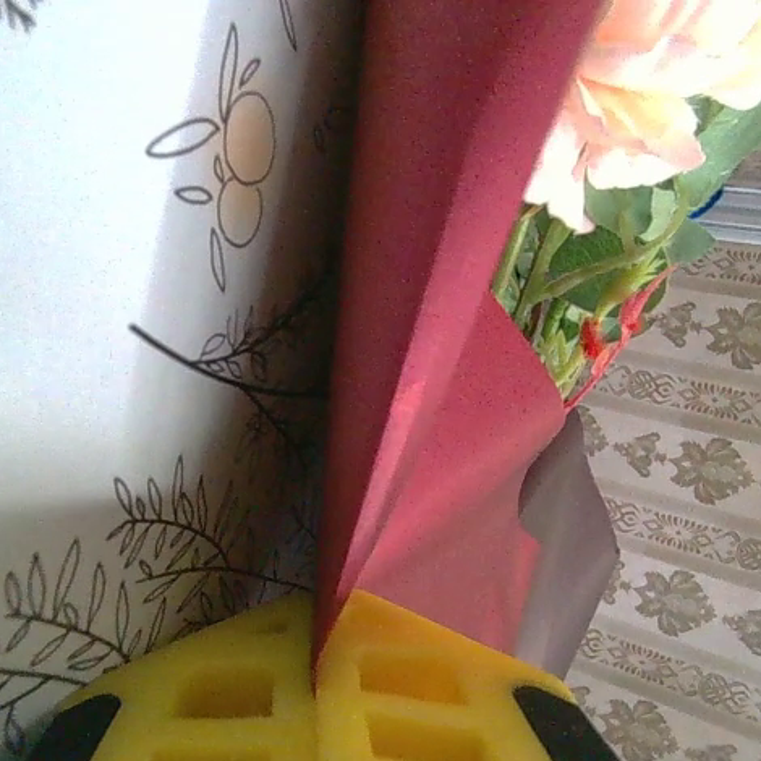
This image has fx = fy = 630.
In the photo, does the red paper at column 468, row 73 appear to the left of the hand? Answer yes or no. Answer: No
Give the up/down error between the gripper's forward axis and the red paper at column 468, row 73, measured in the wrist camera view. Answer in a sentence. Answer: Offset is 2.9 inches up.
